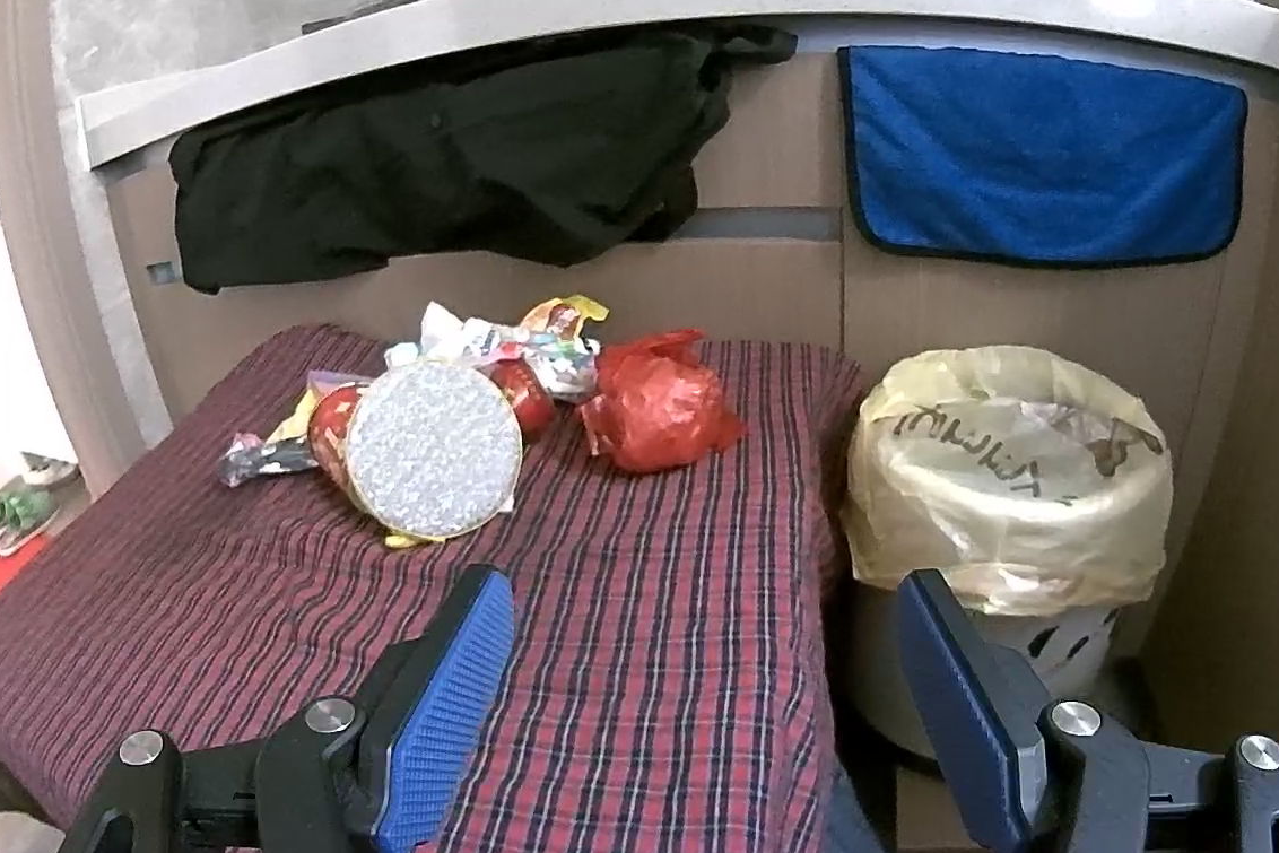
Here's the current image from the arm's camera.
If the image were rotated a full 360 degrees, which side would the blue towel seen at (1038, 155) be on, left or right? right
If held right in front of the wrist camera, which would block more of the view, the yellowish bag seen at (1010, 471) or the crumpled red plastic bag seen at (657, 400)? the yellowish bag
If the blue towel seen at (1038, 155) were pushed directly away from the centre of the photo, which way would it move in the image, right or left? right
